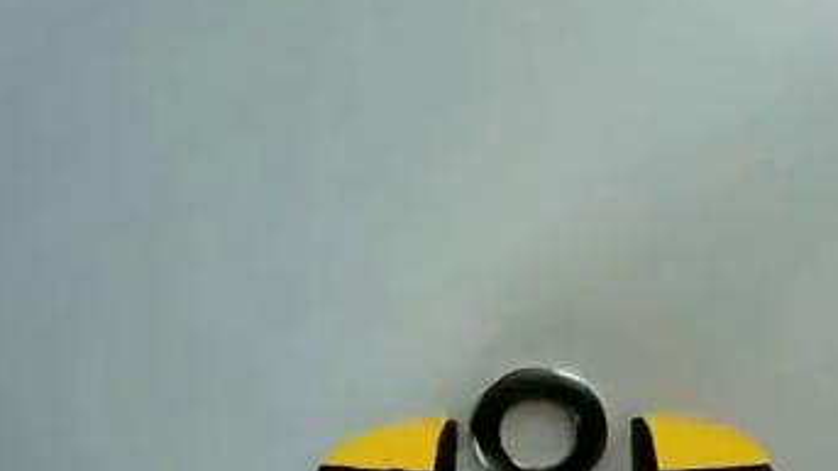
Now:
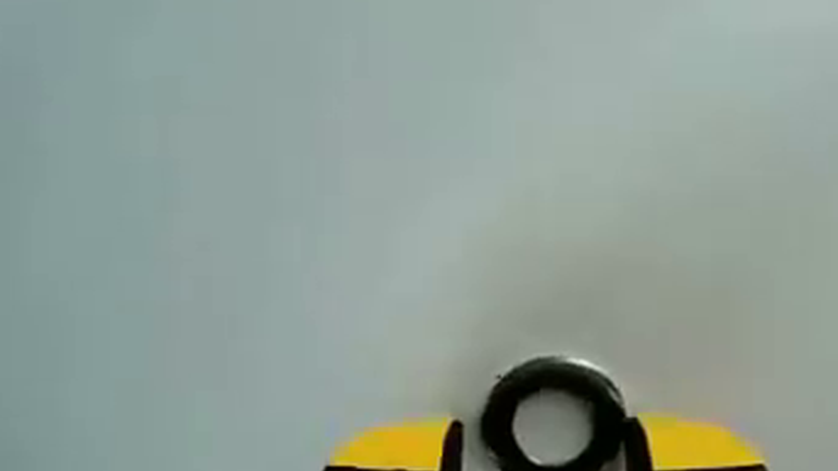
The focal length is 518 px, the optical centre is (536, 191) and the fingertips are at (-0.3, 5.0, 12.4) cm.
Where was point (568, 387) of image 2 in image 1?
[553, 395]
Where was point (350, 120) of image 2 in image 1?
[346, 151]
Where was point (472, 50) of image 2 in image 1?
[458, 80]
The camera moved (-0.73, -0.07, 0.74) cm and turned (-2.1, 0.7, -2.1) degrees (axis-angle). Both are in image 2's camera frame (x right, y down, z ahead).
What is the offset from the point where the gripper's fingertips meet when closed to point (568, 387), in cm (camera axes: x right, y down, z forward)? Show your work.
Match in image 1: (553, 395)
Lens distortion: too large to triangulate
Depth by eye ~ 12.1 cm
Right of the camera ~ 0.8 cm
Down from the camera ~ 4.8 cm
Offset = (right, down, depth) - fingertips = (0.8, 4.8, 12.1) - (-0.3, 5.0, 12.4) = (1.1, -0.2, -0.3) cm
Between the fingers? yes
